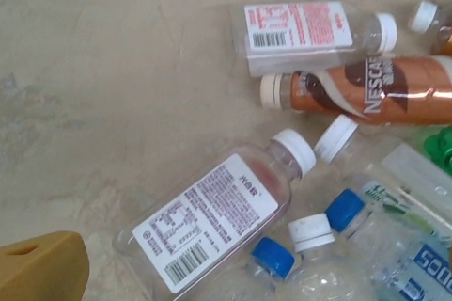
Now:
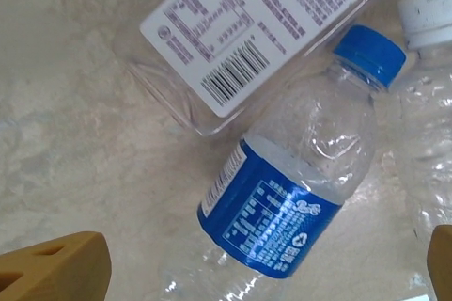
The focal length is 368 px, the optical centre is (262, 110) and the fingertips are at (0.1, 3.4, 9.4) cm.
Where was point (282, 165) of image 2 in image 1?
out of view
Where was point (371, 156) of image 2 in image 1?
out of view
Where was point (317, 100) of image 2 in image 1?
[237, 284]
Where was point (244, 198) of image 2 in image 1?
out of view
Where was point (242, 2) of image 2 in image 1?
[196, 219]
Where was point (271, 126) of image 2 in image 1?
out of view
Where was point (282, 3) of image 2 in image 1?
[219, 221]
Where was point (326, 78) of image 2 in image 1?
[245, 270]
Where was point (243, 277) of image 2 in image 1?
out of view
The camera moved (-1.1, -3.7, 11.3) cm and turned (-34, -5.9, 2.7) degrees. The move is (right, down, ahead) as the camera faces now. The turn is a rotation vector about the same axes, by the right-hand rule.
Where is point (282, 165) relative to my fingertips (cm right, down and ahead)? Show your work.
In image 1: out of view, so can't triangulate
Estimated depth ≈ 14.9 cm
Right of the camera = (x - centre x) * depth / focal length = (282 - 262) * 14.9 / 368 = 0.8 cm
Down from the camera = (y - centre y) * depth / focal length = (165 - 110) * 14.9 / 368 = 2.2 cm
Offset = (right, down, depth) - fingertips = (0.8, 2.2, 14.9) - (0.1, 3.4, 9.4) = (0.7, -1.2, 5.5) cm
Between the fingers? no
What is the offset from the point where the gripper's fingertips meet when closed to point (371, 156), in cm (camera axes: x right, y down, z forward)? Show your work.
In image 1: out of view, so can't triangulate
Estimated depth ≈ 16.0 cm
Right of the camera = (x - centre x) * depth / focal length = (371 - 262) * 16.0 / 368 = 4.7 cm
Down from the camera = (y - centre y) * depth / focal length = (156 - 110) * 16.0 / 368 = 2.0 cm
Offset = (right, down, depth) - fingertips = (4.7, 2.0, 16.0) - (0.1, 3.4, 9.4) = (4.6, -1.4, 6.6) cm
Between the fingers? no
